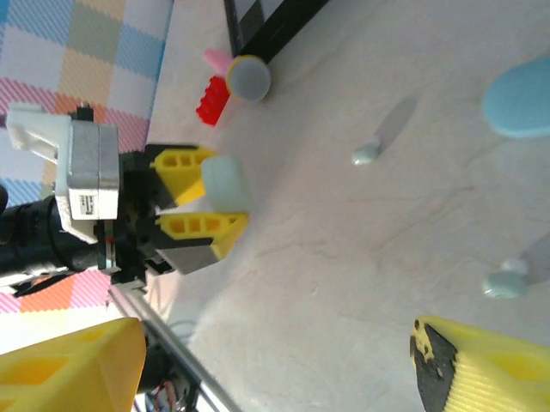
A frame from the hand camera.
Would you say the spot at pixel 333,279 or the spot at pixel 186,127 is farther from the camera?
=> the spot at pixel 186,127
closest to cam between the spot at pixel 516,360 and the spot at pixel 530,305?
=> the spot at pixel 516,360
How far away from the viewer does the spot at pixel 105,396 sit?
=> 2.9 in
